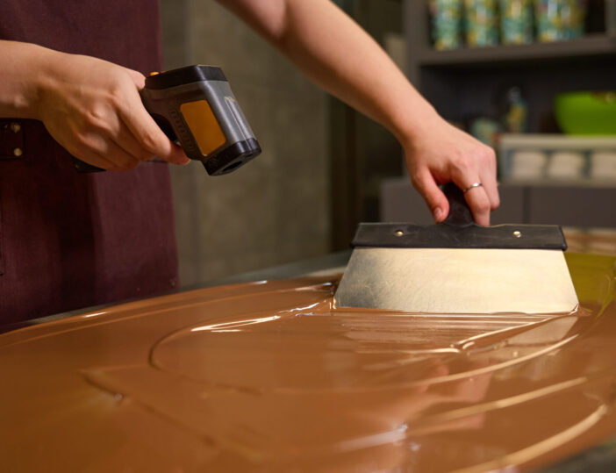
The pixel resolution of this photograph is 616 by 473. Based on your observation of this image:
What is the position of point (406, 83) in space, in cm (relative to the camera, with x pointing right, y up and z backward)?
(14, 22, -91)

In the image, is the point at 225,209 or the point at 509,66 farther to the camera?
the point at 225,209

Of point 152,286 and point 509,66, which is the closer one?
point 152,286

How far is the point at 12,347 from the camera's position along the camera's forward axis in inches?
23.1

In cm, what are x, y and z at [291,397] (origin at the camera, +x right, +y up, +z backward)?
(-1, -11, -44)

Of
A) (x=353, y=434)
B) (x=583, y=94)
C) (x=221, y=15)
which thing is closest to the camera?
(x=353, y=434)

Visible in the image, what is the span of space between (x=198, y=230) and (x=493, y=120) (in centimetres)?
133

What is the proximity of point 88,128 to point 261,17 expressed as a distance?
44 cm

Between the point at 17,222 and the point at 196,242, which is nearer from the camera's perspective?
the point at 17,222

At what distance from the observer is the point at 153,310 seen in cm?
70

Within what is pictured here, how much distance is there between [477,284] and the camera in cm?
68

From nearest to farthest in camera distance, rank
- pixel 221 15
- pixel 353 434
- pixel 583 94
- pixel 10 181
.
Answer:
1. pixel 353 434
2. pixel 10 181
3. pixel 583 94
4. pixel 221 15

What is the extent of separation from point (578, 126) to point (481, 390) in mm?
1928

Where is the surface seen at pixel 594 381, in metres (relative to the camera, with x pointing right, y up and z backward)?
(0.21, -0.10, -0.45)

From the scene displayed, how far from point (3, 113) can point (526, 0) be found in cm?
195

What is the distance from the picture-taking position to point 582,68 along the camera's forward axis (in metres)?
2.31

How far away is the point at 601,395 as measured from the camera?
1.39 feet

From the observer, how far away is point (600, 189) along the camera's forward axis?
6.31 ft

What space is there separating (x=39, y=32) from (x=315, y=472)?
705mm

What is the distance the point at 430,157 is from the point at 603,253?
34 centimetres

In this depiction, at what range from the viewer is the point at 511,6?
2.16 m

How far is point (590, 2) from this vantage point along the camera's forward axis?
215 centimetres

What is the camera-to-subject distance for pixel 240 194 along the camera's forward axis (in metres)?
2.99
